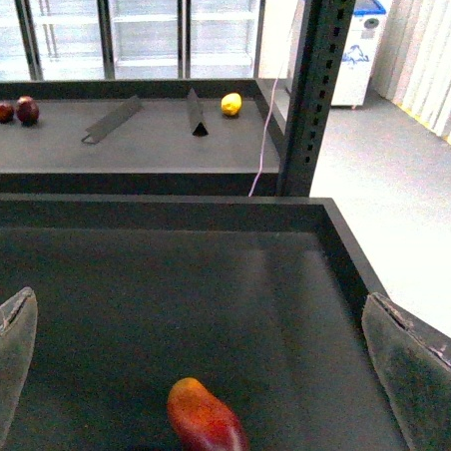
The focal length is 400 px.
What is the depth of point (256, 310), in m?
0.641
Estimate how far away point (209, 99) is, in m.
1.505
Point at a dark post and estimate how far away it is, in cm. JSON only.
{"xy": [326, 72], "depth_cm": 66.4}
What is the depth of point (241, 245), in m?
0.782
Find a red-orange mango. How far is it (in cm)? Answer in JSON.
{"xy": [201, 421], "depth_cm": 44.2}
